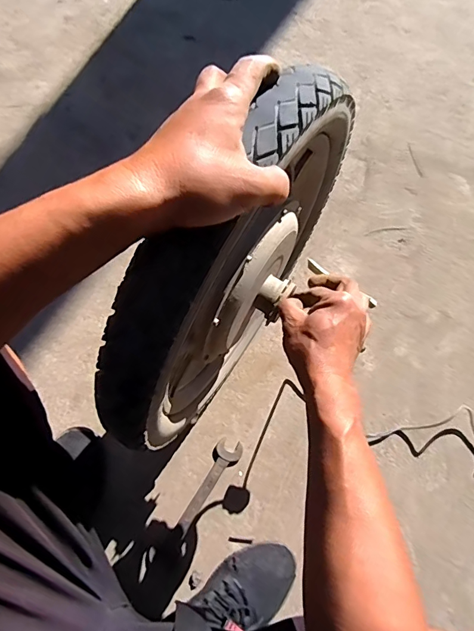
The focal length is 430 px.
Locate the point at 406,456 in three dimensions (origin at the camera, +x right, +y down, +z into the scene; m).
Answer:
(0.300, 0.251, 0.757)

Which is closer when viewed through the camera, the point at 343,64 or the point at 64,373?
the point at 64,373

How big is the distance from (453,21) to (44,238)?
3.708 ft

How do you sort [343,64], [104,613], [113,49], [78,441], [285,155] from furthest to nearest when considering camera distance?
[343,64] → [113,49] → [78,441] → [104,613] → [285,155]

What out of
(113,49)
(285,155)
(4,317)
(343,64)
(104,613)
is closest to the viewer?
(4,317)

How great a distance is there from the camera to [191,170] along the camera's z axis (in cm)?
25.2

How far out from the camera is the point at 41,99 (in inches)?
31.70

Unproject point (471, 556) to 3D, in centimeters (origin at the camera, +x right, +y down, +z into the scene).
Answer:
(39.7, 41.0, 72.4)

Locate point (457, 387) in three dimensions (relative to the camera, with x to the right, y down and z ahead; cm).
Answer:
(40.9, 13.4, 79.7)

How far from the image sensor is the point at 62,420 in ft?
2.184

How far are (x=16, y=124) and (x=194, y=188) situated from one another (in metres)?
0.671

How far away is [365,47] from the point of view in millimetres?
931

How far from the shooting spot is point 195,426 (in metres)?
0.699

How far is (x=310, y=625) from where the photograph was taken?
33.4cm

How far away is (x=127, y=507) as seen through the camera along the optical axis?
641 mm

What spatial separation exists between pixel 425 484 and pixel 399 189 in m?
0.566

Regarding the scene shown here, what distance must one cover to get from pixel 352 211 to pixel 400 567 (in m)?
0.661

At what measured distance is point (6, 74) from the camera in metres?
0.787

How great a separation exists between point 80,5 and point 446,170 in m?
0.817

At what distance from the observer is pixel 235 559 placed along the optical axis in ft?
2.029

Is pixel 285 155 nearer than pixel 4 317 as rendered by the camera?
No
